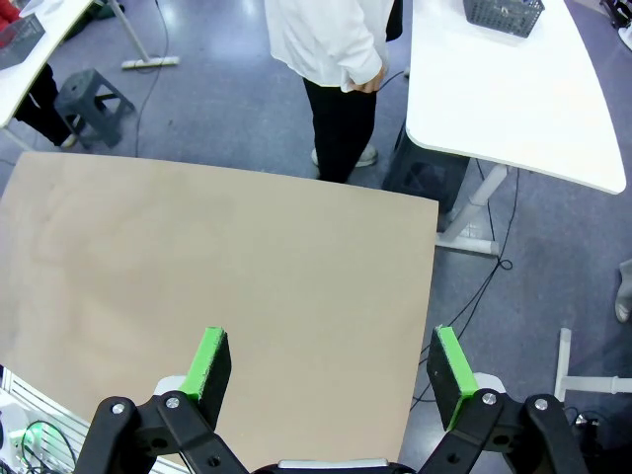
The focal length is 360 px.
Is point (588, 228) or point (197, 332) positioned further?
point (588, 228)

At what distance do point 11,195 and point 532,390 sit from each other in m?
2.10

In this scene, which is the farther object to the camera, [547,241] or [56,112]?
[56,112]

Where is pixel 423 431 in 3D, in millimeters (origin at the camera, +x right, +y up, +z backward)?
(441, -781, -1316)

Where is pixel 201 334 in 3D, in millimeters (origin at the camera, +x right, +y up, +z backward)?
(-213, -163, -618)

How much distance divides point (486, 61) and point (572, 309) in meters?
1.27

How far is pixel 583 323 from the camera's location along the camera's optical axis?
1.37 metres

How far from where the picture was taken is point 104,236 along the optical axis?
0.70 m

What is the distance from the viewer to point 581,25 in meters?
2.01

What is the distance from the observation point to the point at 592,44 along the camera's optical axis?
6.305ft

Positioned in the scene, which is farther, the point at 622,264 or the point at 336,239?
the point at 622,264

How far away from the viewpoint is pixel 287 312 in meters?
0.62

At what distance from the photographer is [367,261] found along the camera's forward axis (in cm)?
64.0

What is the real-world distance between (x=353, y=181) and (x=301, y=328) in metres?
1.18

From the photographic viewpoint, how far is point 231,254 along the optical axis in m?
0.66

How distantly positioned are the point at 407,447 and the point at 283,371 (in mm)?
1046

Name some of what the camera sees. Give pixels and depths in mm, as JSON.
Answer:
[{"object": "basket", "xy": [503, 13], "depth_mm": 759}]

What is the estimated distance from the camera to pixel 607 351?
4.295 ft
